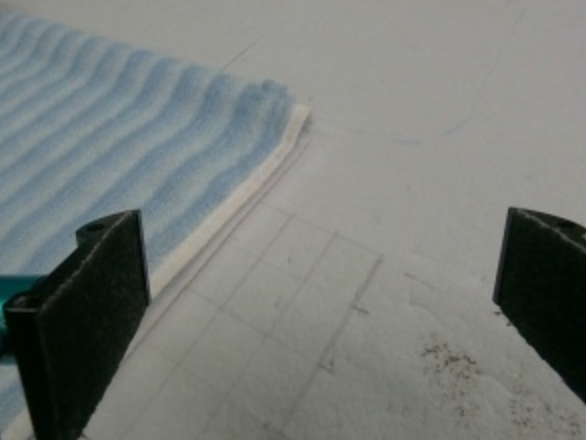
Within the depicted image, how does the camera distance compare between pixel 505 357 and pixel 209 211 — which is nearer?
pixel 505 357

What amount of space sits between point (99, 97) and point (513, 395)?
237 mm

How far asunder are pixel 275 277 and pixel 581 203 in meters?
0.12

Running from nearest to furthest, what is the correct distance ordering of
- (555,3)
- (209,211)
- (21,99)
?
(209,211) < (21,99) < (555,3)

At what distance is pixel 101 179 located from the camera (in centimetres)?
19.6

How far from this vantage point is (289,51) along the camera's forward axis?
0.26 metres

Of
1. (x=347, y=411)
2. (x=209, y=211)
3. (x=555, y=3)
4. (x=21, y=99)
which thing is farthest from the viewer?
(x=555, y=3)

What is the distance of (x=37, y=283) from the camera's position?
0.235 ft

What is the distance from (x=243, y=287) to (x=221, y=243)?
0.073 ft

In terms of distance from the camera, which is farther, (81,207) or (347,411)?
(81,207)

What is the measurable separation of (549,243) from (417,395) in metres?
0.07

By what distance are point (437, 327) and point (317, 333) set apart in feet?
0.13

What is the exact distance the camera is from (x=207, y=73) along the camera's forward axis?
22.9 centimetres

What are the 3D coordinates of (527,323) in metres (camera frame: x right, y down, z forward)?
(0.046, 0.020, 0.087)

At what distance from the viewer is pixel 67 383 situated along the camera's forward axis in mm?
66

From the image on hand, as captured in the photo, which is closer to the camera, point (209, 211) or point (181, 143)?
point (209, 211)

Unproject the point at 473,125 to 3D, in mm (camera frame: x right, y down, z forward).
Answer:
(84, -45, 207)

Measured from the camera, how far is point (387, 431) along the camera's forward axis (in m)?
0.12

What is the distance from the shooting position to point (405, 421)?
4.99 inches

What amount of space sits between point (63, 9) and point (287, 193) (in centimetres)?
25.8

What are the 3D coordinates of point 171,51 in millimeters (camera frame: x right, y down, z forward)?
(-76, -105, 265)

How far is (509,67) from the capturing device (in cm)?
23.5

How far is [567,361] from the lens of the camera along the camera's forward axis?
0.256 ft
